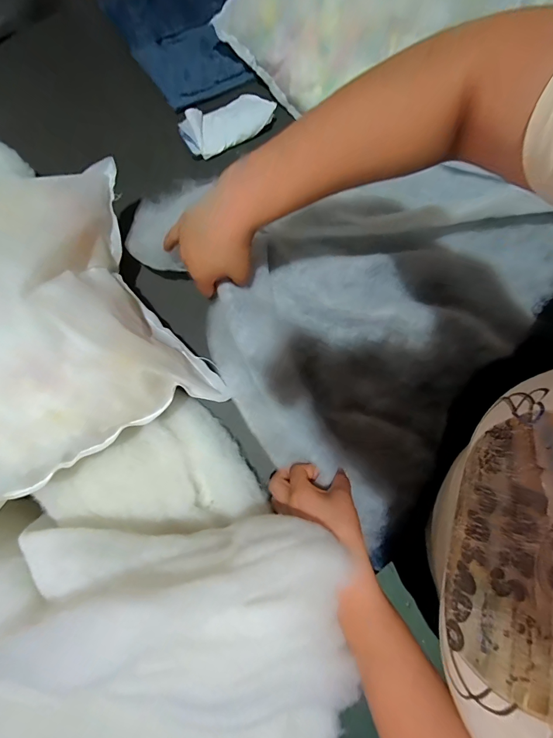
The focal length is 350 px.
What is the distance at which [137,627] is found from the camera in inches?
11.91

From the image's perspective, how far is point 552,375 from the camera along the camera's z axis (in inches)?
9.90

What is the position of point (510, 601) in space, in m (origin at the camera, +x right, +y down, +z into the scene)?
(0.141, 0.140, 0.210)

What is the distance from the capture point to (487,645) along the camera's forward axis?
0.210 metres

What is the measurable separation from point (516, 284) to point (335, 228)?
290 mm

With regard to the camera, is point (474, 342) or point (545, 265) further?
point (545, 265)

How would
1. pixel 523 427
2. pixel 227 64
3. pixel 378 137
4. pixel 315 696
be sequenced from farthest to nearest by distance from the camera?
pixel 227 64, pixel 315 696, pixel 378 137, pixel 523 427

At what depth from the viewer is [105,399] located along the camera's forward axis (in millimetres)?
348

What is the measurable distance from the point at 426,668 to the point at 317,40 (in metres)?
0.845

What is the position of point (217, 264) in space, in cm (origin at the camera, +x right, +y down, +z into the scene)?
(-6.4, -11.4, 38.3)

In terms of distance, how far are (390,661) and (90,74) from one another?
1144mm

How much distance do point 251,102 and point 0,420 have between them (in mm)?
659

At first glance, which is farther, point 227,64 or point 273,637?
point 227,64

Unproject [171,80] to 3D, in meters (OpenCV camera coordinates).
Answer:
(-0.206, -0.566, 0.685)

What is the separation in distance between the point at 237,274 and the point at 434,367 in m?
0.303

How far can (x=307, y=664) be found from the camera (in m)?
0.305

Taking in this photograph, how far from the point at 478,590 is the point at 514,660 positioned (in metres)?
0.038

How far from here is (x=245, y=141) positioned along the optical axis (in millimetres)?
641

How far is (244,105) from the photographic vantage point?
2.106 feet

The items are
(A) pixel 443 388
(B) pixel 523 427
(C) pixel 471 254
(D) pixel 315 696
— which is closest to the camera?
(B) pixel 523 427

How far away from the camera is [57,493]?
0.419 metres

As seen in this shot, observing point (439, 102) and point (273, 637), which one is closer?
point (439, 102)

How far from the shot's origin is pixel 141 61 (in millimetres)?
700
